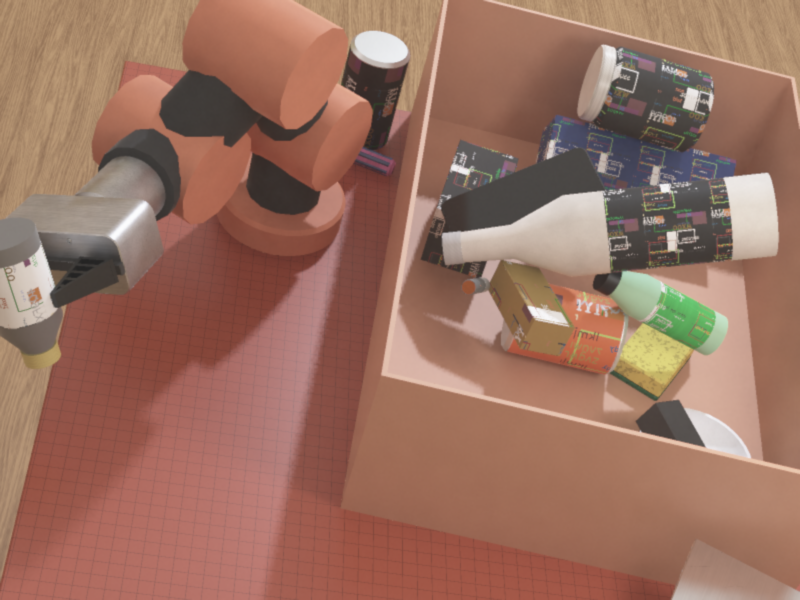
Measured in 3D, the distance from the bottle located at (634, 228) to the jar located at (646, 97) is 0.26 metres.
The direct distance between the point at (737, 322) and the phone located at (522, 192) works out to 0.29 metres.
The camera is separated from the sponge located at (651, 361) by 1.42 metres.
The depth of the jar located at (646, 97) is 1.50 metres.
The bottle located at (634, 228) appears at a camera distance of 1.29 metres.
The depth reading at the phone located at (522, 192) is 1.42 metres.
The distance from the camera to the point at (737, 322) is 1.53 metres.
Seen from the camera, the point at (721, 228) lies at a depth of 1.28 metres.
